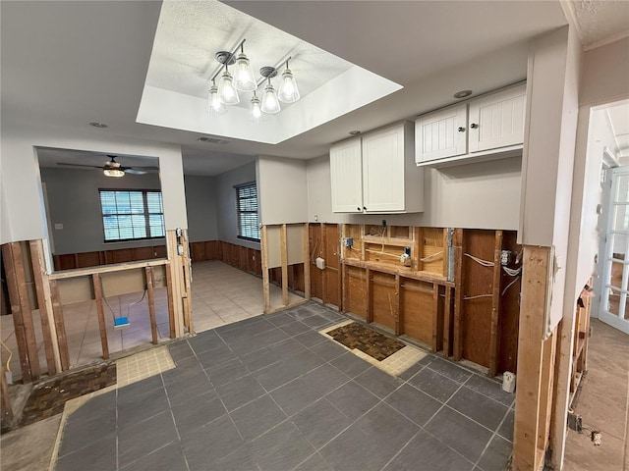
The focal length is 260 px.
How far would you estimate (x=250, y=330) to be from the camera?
3.42 metres

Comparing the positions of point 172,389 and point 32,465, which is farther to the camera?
point 172,389

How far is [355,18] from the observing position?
113 centimetres

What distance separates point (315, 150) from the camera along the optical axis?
366 centimetres

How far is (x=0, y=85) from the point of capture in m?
1.57

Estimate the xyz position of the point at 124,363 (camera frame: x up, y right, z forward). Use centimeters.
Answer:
(-137, -203, 274)

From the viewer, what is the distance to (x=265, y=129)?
313cm

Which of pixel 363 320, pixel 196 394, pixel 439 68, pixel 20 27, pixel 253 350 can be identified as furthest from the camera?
pixel 363 320

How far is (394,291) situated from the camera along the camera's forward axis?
3.25m

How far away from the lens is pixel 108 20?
3.57 ft

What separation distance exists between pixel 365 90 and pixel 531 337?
6.60ft

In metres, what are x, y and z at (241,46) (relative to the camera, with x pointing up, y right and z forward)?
(1.38, -0.53, 1.88)

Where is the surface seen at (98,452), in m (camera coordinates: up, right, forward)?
(-1.45, -1.44, 1.71)

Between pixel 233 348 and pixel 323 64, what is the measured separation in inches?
120

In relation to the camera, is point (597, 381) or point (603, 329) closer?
point (597, 381)

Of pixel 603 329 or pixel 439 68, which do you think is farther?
pixel 603 329

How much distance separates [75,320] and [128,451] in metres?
3.24

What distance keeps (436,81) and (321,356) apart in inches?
104

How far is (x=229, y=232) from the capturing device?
727 centimetres

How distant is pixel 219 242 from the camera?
8070 millimetres

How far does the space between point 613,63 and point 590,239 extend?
4.09ft

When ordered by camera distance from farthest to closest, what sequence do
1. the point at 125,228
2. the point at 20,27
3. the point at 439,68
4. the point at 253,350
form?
the point at 125,228 > the point at 253,350 > the point at 439,68 > the point at 20,27

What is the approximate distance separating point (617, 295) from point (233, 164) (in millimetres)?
6897
